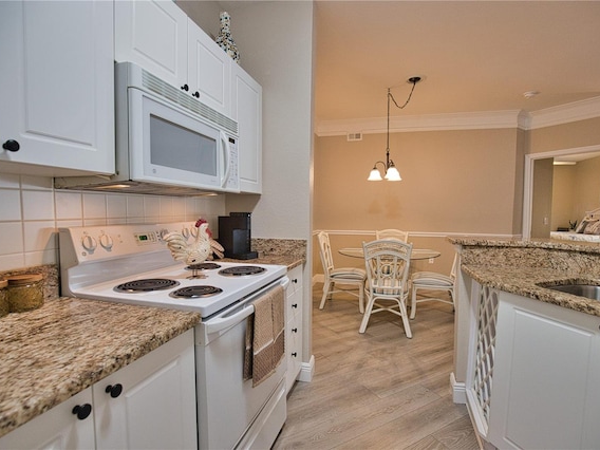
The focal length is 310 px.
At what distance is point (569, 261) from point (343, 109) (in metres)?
3.39

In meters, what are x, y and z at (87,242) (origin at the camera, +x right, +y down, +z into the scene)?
(-0.84, 0.07, 1.25)

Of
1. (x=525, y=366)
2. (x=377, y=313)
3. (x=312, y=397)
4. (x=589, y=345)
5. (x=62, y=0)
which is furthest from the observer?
(x=377, y=313)

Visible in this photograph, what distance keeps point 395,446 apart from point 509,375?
2.33 feet

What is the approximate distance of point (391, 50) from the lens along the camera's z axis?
2779 millimetres

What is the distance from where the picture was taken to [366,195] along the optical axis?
16.2 feet

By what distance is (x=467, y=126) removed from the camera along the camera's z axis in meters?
4.47

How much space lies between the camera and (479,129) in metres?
4.44

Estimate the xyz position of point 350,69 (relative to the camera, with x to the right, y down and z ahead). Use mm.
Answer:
(516, -1593, 3169)

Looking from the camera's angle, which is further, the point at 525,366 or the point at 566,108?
the point at 566,108

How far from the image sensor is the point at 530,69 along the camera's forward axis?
3069 millimetres

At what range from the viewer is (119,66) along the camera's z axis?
1.13 meters

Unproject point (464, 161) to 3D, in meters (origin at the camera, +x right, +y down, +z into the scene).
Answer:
(2.41, -0.93, 4.51)

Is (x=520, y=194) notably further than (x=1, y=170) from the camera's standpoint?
Yes

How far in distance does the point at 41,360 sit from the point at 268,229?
164 centimetres

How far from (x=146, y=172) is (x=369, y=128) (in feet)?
13.9

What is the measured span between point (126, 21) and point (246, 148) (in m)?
0.95

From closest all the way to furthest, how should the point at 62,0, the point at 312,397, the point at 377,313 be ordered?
the point at 62,0, the point at 312,397, the point at 377,313

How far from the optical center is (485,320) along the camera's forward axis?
1746mm

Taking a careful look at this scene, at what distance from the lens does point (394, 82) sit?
3.46 meters

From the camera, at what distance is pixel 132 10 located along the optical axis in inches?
47.0

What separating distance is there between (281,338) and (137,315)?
758 mm

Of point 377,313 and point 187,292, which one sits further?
point 377,313
